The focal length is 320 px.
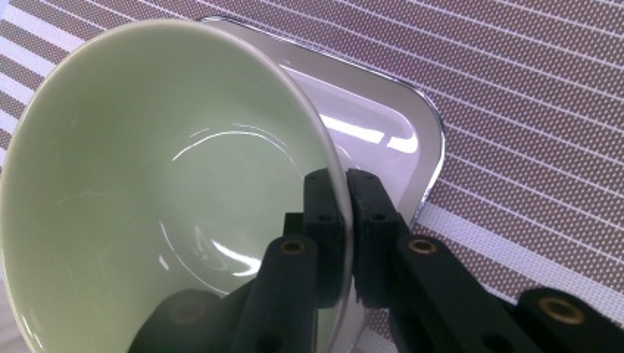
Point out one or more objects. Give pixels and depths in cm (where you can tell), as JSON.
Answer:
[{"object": "shiny square tray", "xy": [408, 128], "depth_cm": 15.5}, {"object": "green bowl", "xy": [147, 191]}, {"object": "striped placemat", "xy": [530, 111], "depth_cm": 14.6}]

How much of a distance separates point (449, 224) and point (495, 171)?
0.032 meters

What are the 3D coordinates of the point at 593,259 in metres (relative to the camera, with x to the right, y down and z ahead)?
(0.122, 0.036, 0.137)

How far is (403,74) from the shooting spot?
0.522 ft

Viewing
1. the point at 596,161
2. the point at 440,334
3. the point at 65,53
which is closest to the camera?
the point at 440,334

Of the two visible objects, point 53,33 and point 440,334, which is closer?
point 440,334

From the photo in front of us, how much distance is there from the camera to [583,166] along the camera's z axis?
14.0 cm

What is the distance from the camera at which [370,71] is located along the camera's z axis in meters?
0.150

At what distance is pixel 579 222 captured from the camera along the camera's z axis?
139mm

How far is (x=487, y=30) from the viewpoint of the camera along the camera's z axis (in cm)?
15.2

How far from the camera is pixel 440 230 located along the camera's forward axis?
5.96 inches

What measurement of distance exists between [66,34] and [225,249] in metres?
0.186

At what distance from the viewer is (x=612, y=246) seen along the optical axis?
0.136m

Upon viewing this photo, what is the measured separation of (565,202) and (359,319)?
108 millimetres

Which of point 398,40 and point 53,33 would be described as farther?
point 53,33

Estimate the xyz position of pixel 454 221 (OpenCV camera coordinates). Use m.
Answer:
(0.067, 0.022, 0.151)

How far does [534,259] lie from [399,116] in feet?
0.291

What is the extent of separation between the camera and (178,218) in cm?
15.0
